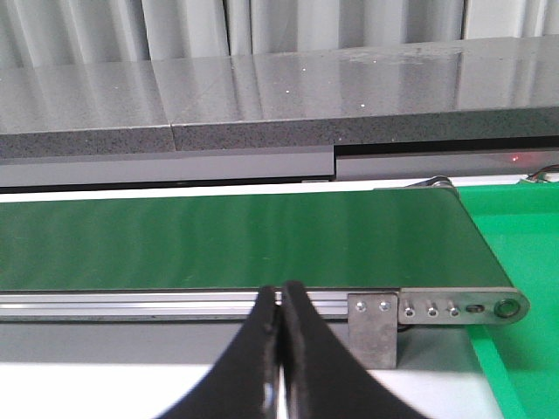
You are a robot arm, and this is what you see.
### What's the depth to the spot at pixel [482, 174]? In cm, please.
Somewhere near 57.8cm.

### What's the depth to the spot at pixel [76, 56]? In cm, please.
Somewhere near 120.0cm.

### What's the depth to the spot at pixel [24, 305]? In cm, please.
Somewhere near 32.0cm.

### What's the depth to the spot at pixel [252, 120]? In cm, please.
Somewhere near 57.3cm.

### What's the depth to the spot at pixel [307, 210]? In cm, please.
Somewhere near 38.9cm.

